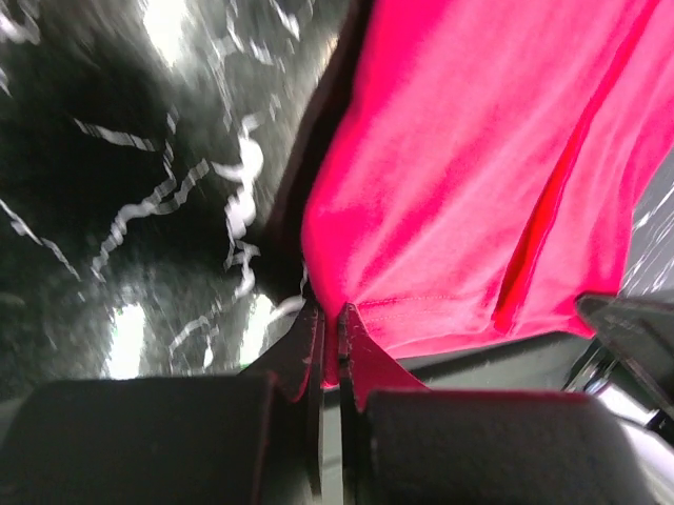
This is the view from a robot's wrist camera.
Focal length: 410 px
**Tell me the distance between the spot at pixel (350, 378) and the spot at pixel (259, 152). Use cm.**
6.6

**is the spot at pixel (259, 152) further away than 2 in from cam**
Yep

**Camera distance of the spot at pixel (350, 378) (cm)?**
7.8

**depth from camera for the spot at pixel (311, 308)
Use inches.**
5.2

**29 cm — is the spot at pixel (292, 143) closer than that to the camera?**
Yep

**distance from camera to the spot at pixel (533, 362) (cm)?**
34.7

